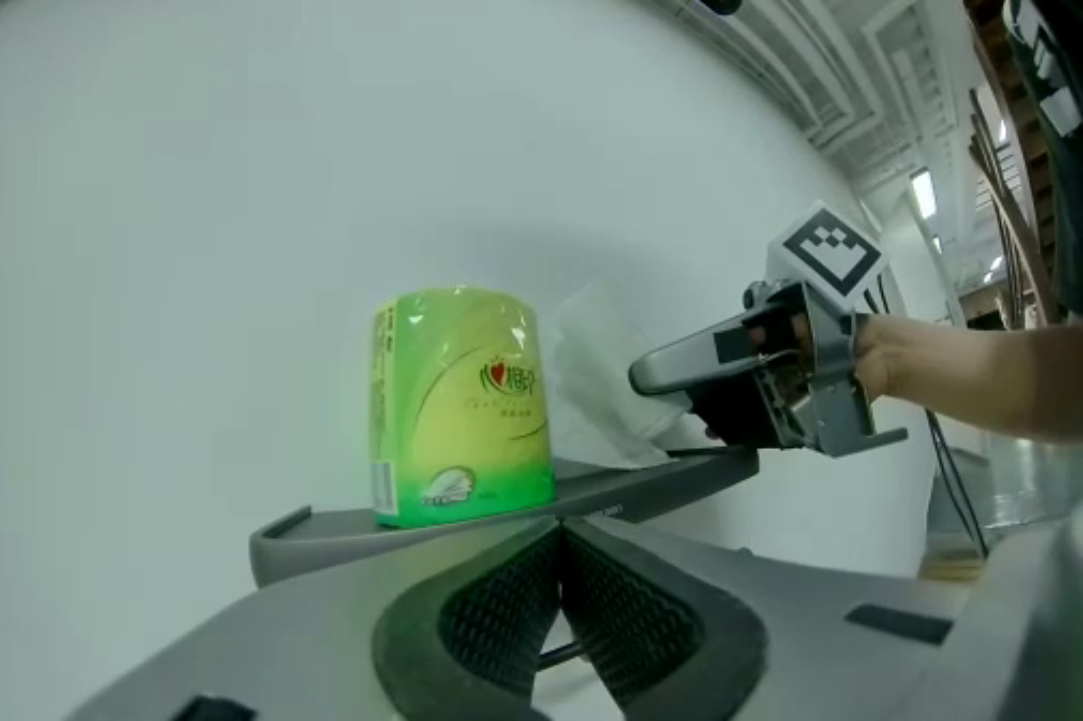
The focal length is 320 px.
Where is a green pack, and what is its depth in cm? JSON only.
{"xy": [457, 395], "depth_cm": 12.9}
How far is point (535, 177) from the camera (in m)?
0.307
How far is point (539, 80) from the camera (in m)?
0.368
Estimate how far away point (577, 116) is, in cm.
37.6
